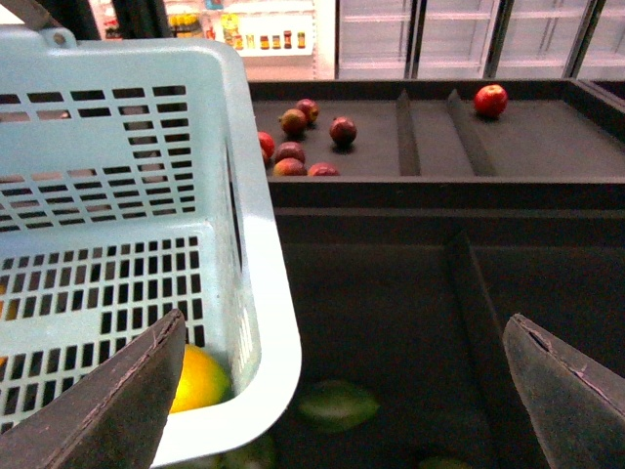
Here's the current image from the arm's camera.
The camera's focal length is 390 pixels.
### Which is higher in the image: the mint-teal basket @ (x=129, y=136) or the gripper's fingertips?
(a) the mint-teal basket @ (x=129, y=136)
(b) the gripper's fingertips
a

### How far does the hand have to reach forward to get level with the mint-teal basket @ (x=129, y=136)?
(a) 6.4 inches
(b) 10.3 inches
b

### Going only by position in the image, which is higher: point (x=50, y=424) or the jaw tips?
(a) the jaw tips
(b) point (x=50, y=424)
a

